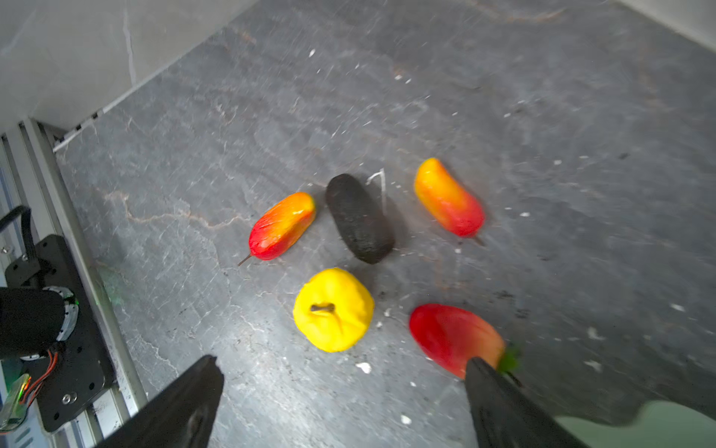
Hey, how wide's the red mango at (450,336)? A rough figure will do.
Somewhere near 46 mm.

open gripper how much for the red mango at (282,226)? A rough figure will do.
40 mm wide.

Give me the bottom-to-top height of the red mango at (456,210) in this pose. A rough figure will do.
It's 37 mm tall.

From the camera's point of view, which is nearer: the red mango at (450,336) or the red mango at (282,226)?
The red mango at (450,336) is in front.

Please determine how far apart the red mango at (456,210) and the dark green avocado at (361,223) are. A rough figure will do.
About 88 mm, straight-line.

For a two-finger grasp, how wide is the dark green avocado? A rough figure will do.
Roughly 44 mm.

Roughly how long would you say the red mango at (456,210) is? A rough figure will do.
It comes to about 77 mm.

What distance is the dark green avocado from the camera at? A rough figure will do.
Maybe 228 mm.

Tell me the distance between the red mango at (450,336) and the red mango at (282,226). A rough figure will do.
Looks like 172 mm.

